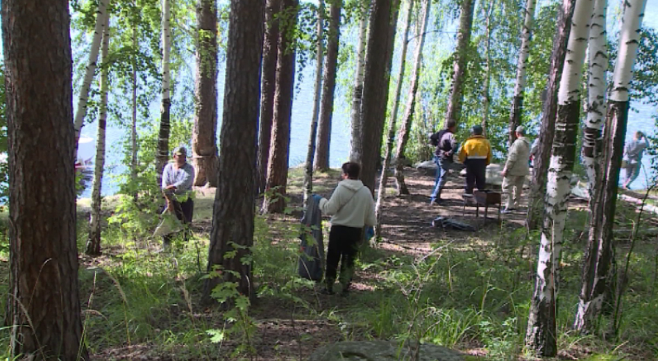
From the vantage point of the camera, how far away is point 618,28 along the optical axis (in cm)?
2238

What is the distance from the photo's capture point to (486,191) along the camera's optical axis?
9.95 metres

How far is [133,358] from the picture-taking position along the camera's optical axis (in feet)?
14.0

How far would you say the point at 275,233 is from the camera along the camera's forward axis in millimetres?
9211

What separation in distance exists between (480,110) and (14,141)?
19061 mm

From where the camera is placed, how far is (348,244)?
6.43m

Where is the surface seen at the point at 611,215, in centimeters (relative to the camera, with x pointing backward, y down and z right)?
(-427, 29, 237)

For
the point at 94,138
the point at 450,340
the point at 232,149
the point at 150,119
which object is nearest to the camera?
the point at 450,340

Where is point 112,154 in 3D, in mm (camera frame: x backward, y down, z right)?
(-17812, -910, -7585)

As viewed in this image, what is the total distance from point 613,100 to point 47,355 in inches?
193

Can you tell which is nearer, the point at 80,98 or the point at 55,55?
the point at 55,55

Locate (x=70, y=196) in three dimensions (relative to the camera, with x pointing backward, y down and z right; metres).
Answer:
(-3.71, 0.11, -1.88)

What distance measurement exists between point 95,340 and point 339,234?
2.92 m

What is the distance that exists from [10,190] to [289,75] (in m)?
7.74

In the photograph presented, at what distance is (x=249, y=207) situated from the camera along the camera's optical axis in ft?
18.5

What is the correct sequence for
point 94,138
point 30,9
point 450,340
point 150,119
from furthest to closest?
point 94,138, point 150,119, point 450,340, point 30,9

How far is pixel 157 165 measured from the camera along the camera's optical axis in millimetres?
8836

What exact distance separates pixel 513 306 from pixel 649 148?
28.4ft

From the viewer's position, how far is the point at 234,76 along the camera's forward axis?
5.48 m

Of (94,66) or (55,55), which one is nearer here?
(55,55)

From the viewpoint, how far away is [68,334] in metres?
3.76

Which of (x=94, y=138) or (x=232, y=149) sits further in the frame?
(x=94, y=138)

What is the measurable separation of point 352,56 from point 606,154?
1832 centimetres
